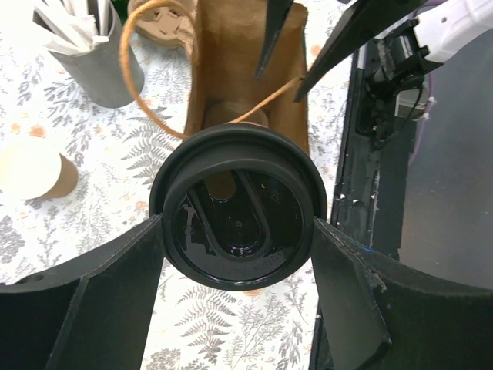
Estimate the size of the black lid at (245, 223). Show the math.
Physical size ≈ 8.3 cm
Endpoints: (209, 128), (269, 285)
Size in pixels = sqrt((269 - 209)^2 + (285 - 128)^2) = 168 px
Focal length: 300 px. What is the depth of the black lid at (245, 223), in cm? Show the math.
Distance from the camera = focal length * physical size / size in pixels = 300 * 8.3 / 168 = 14.8 cm
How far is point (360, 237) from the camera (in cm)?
52.7
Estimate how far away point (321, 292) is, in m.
0.127
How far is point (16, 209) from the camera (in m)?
0.487
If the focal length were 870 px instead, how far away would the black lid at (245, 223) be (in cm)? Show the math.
Distance from the camera = focal length * physical size / size in pixels = 870 * 8.3 / 168 = 43.0 cm
